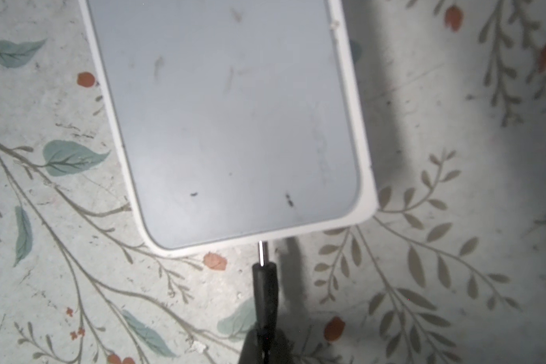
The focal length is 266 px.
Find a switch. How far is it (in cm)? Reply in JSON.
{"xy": [229, 105], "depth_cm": 7.3}
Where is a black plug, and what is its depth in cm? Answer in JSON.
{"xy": [265, 290], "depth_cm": 8.2}
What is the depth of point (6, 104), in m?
0.11
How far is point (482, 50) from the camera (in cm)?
7.7
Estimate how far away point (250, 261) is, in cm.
9.9
